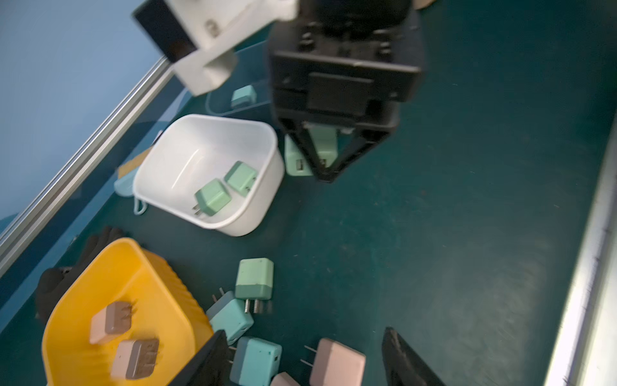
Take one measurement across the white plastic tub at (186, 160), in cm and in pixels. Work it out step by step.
Actual span ≈ 16.3 cm
Edges: (189, 222), (234, 119)
Apparent span = sqrt((234 - 189)^2 + (222 - 119)^2) = 112 px
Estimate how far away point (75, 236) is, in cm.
45.5
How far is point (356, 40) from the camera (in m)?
0.089
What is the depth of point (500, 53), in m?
0.305
